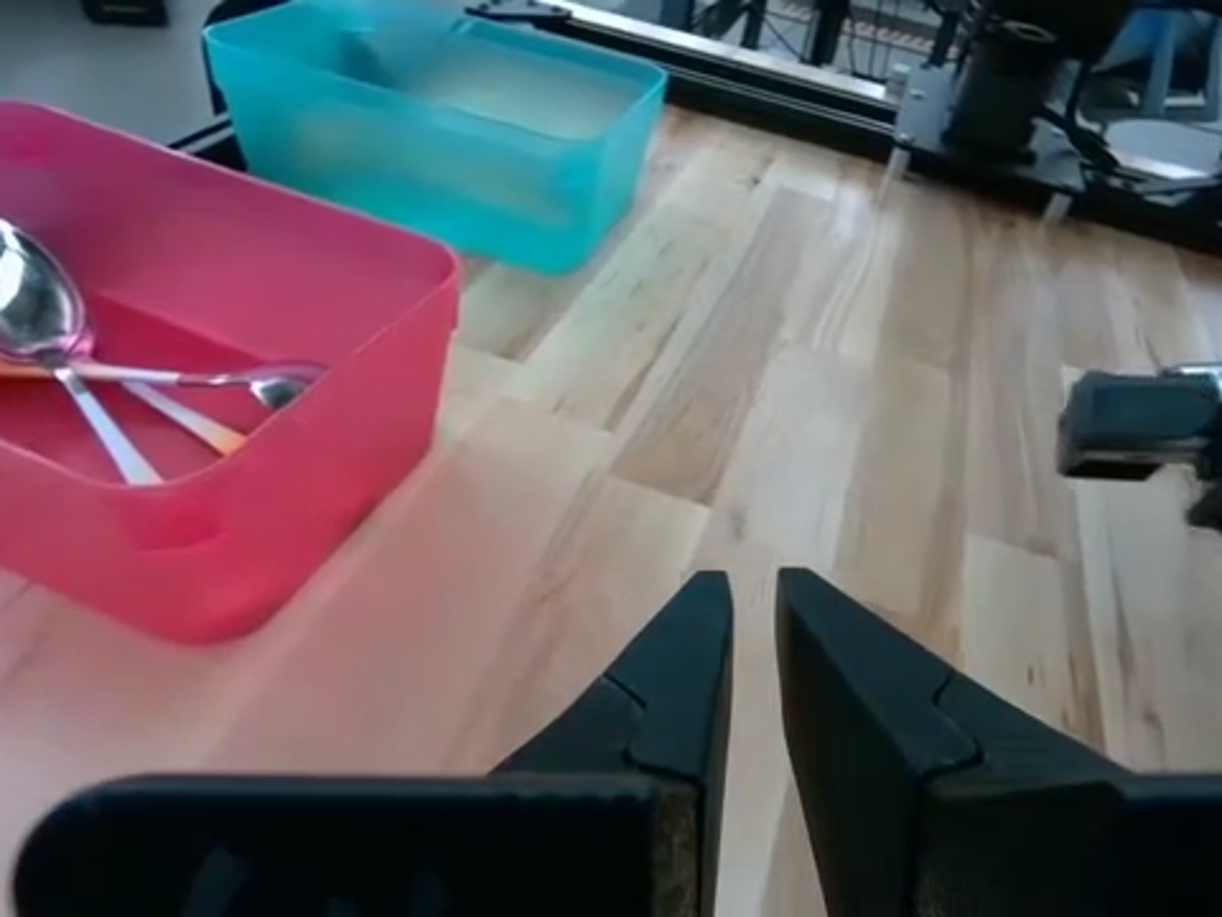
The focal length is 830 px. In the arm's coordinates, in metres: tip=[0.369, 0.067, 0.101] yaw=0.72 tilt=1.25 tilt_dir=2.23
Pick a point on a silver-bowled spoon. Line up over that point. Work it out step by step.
Silver-bowled spoon: pixel (8, 296)
Going straight down, the gripper lands: below the image
Offset right in the image: about -0.214 m
Offset up in the image: about 0.158 m
Image right, in the arm's axes = (cos(yaw), sin(yaw)) = (cos(0.72), sin(0.72)) = (0.752, 0.659)
Image up, in the arm's axes = (-sin(yaw), cos(yaw)) = (-0.659, 0.752)
Move = offset right * image right + offset up * image up = -0.214 * (0.752, 0.659) + 0.158 * (-0.659, 0.752) = (-0.265, -0.022) m
Target = tip + move = (0.369, 0.067) + (-0.265, -0.022) = (0.104, 0.045) m
Distance to move = sqrt((-0.265)^2 + (-0.022)^2) = 0.266 m
Lined up before the move (within 0.02 m)? 0.266 >= 0.02, so no
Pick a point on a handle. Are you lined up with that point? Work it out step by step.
Handle: pixel (110, 436)
Going straight down, the gripper lands: below the image
Offset right in the image: about -0.170 m
Offset up in the image: about 0.124 m
Image right, in the arm's axes = (cos(yaw), sin(yaw)) = (cos(0.72), sin(0.72)) = (0.752, 0.659)
Image up, in the arm's axes = (-sin(yaw), cos(yaw)) = (-0.659, 0.752)
Move = offset right * image right + offset up * image up = -0.170 * (0.752, 0.659) + 0.124 * (-0.659, 0.752) = (-0.210, -0.019) m
Target = tip + move = (0.369, 0.067) + (-0.210, -0.019) = (0.159, 0.048) m
Distance to move = sqrt((-0.210)^2 + (-0.019)^2) = 0.211 m
Lined up (within 0.02 m)? 0.211 >= 0.02, so no
